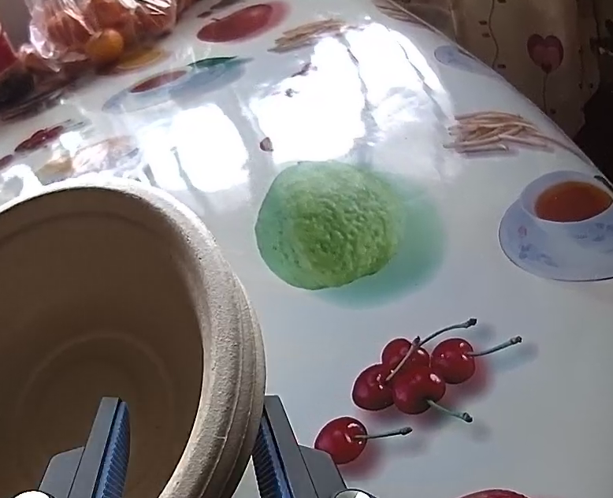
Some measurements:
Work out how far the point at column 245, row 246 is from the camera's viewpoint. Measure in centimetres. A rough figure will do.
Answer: 24
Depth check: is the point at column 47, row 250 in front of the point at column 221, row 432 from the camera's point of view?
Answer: No.
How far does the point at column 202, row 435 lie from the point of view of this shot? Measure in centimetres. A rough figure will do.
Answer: 9
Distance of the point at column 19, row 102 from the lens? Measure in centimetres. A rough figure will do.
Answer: 45
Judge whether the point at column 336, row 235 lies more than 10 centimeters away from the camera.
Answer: Yes.
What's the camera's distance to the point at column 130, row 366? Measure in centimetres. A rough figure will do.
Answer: 15
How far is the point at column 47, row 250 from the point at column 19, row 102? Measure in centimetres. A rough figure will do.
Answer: 40
